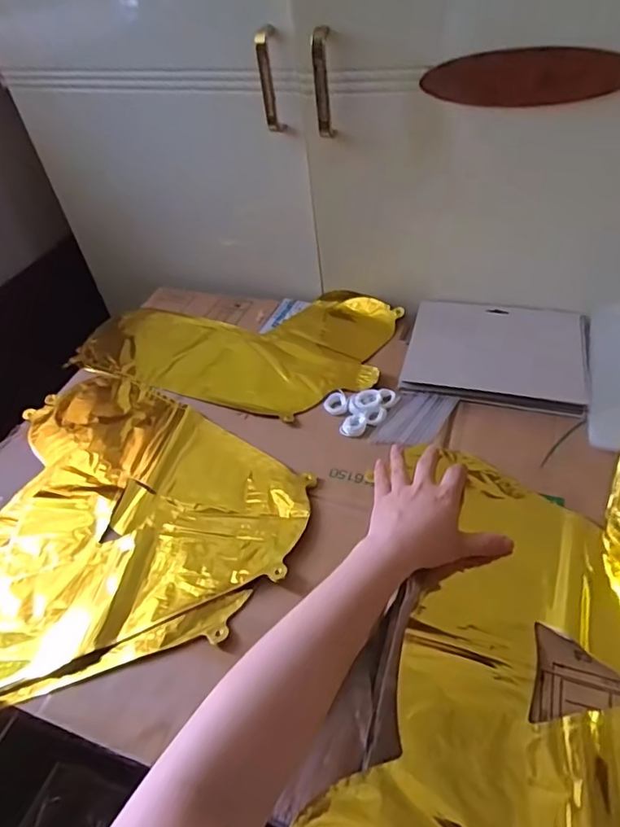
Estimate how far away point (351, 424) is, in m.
0.584
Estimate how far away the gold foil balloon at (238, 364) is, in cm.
72.7
